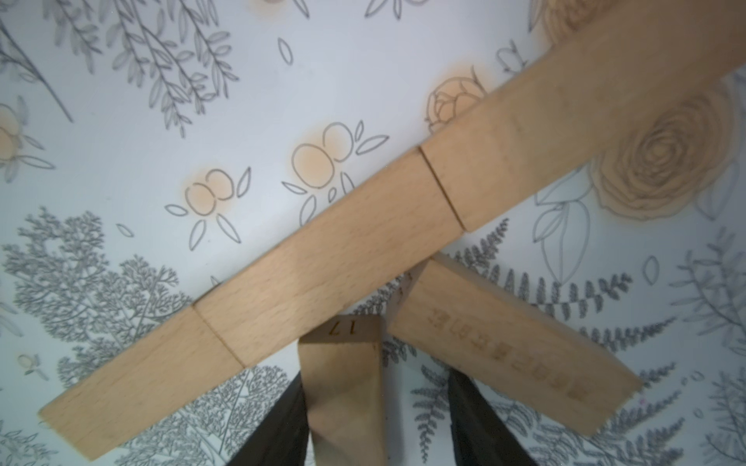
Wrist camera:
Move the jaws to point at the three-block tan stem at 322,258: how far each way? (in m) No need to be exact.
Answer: Left 0.02 m; up 0.05 m
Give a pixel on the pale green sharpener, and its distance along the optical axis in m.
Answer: Not in frame
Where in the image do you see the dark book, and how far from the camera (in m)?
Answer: Not in frame
